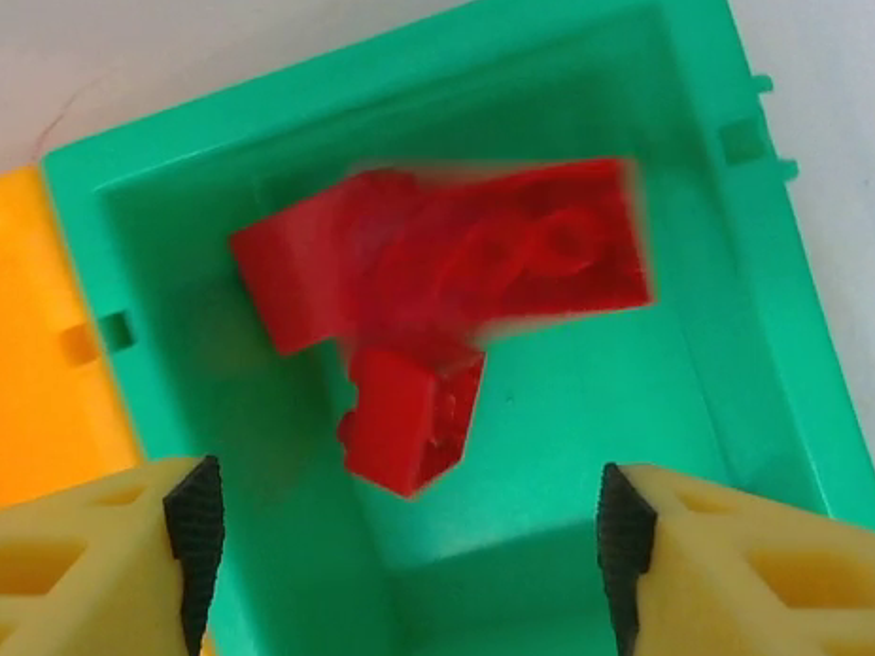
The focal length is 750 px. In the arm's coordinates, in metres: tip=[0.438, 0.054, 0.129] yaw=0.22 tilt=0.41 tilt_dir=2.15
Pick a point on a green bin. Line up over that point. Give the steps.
Green bin: at (745, 346)
Where the gripper would land: (460, 348)
Offset right in the picture ≈ 0.055 m
Offset up in the picture ≈ 0.008 m
Picture right, in the arm's axes = (cos(yaw), sin(yaw)) = (cos(0.22), sin(0.22)) = (0.976, 0.218)
Picture up, in the arm's axes = (-sin(yaw), cos(yaw)) = (-0.218, 0.976)
Move = offset right × picture right + offset up × picture up = 0.055 × (0.976, 0.218) + 0.008 × (-0.218, 0.976) = (0.052, 0.020) m
New position = tip + move = (0.438, 0.054) + (0.052, 0.020) = (0.490, 0.074) m
Distance to move = √(0.052² + 0.020²) = 0.056 m
Lined up to begin with (within 0.02 m)? 0.056 ≥ 0.02, so no
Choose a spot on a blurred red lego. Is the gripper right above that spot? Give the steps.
Blurred red lego: at (462, 252)
Where the gripper would land: (460, 348)
Offset right in the picture ≈ 0.001 m
Offset up in the picture ≈ 0.023 m
Picture right, in the arm's axes = (cos(yaw), sin(yaw)) = (cos(0.22), sin(0.22)) = (0.976, 0.218)
Picture up, in the arm's axes = (-sin(yaw), cos(yaw)) = (-0.218, 0.976)
Move = offset right × picture right + offset up × picture up = 0.001 × (0.976, 0.218) + 0.023 × (-0.218, 0.976) = (-0.004, 0.023) m
New position = tip + move = (0.438, 0.054) + (-0.004, 0.023) = (0.434, 0.077) m
Distance to move = √((-0.004)² + 0.023²) = 0.023 m
Lined up (within 0.02 m)? 0.023 ≥ 0.02, so no
